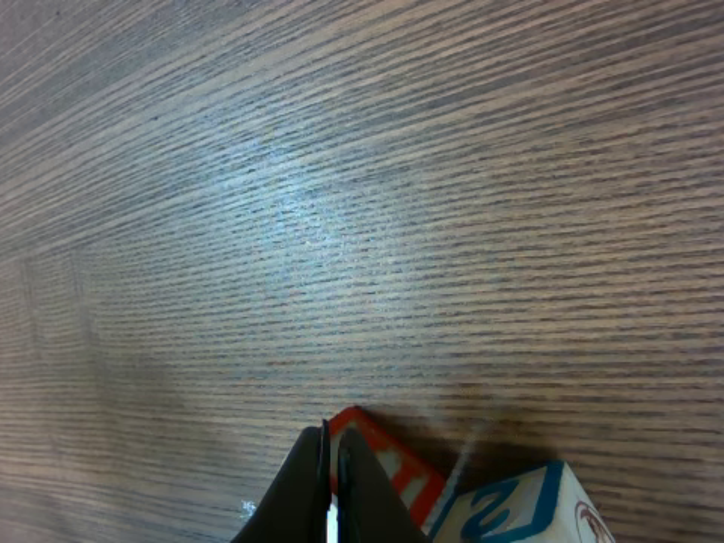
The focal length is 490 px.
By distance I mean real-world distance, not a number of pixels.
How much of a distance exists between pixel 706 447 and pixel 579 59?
0.077 metres

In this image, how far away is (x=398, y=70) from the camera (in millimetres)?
112

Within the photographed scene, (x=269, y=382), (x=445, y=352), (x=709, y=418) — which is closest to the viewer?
(x=709, y=418)

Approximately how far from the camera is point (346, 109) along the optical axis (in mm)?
119

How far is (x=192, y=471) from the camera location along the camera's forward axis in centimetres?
15.8

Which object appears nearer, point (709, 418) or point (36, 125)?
point (709, 418)

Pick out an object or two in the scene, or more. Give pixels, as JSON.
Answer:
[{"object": "red cube", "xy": [386, 456]}]

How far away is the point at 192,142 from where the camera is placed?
5.62 inches

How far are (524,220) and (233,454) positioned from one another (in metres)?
0.109

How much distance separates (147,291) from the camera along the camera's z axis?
159 mm

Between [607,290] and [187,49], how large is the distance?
5.03 inches

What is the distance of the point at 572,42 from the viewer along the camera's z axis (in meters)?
0.096

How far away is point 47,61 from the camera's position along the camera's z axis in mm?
171

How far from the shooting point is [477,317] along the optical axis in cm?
11.0

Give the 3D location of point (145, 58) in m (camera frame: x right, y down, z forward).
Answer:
(-0.068, -0.067, 0.148)

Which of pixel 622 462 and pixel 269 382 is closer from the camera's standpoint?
pixel 622 462

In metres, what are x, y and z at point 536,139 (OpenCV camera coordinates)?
(0.035, -0.027, 0.101)

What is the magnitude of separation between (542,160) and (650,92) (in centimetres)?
2.1
